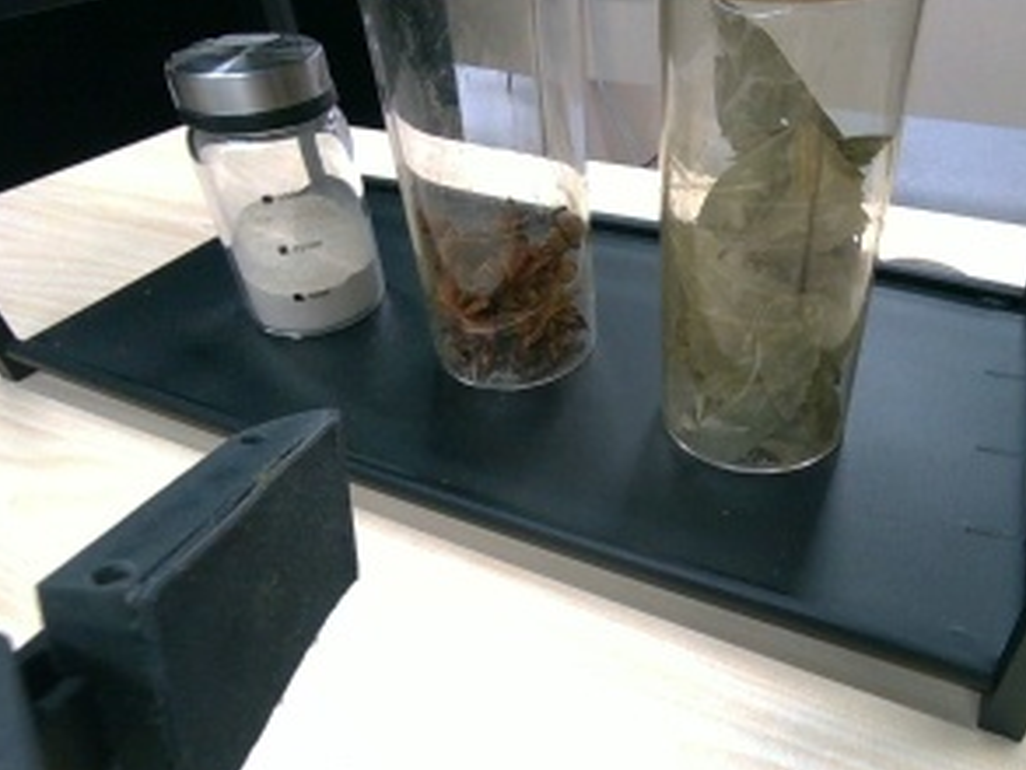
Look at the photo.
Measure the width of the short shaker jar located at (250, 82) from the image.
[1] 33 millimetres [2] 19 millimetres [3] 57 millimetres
[3]
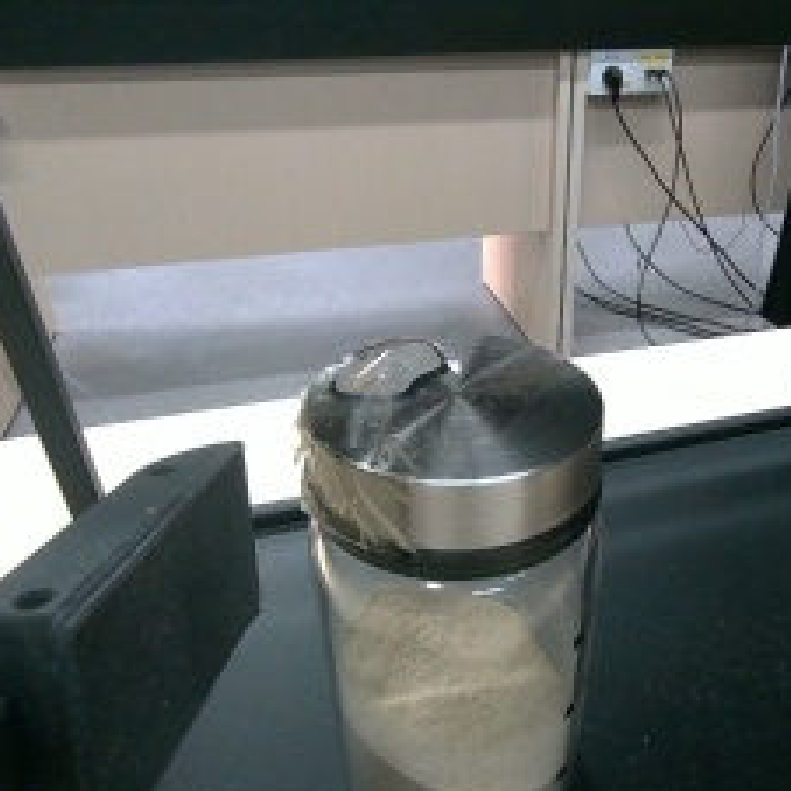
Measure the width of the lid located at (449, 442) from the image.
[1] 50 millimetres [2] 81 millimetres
[1]
